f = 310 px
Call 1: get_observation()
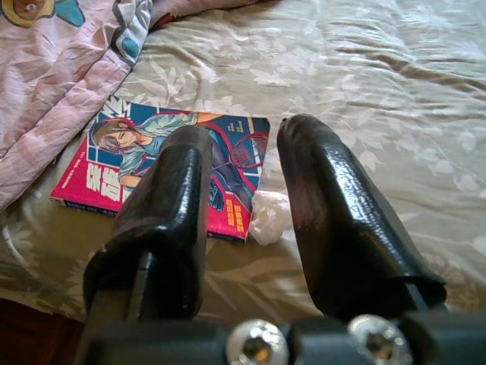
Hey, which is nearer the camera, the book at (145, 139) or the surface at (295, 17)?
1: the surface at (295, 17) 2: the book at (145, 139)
2

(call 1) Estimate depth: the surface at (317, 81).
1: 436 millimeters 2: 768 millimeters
1

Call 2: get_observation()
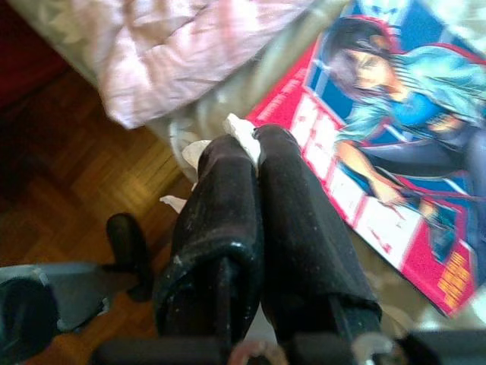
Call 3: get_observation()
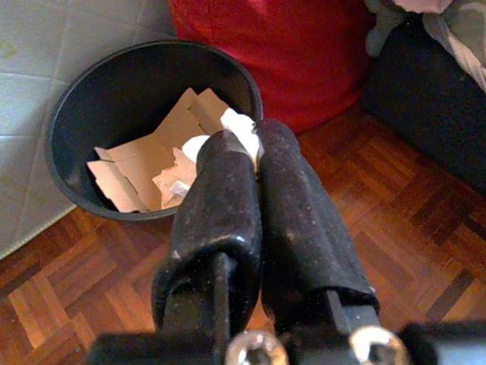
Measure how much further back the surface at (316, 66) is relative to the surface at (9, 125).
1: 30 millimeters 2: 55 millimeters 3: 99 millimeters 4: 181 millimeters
3

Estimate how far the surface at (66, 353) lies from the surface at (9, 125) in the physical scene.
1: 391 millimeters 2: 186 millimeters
1

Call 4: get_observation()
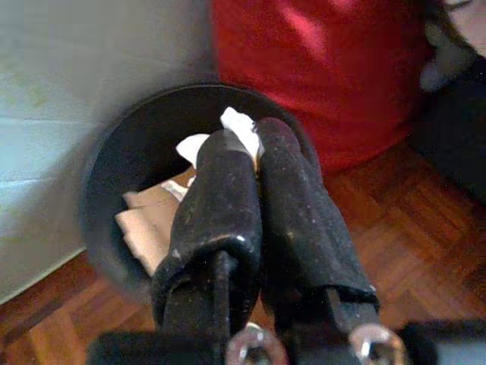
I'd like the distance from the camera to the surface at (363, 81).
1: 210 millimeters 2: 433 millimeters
2

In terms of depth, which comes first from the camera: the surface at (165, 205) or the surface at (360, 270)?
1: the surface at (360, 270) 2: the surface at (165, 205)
1

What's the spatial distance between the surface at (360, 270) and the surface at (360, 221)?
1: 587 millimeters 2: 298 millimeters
1

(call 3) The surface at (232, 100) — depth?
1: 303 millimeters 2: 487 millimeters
2

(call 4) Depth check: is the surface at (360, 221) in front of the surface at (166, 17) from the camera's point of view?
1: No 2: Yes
1

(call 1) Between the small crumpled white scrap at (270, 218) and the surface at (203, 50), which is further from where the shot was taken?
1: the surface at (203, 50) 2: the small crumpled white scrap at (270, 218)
1

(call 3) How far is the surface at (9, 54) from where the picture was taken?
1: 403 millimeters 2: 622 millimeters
1

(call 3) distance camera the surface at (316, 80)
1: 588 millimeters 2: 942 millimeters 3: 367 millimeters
1

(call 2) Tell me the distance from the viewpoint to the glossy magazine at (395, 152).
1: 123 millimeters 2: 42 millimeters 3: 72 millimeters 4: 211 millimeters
4

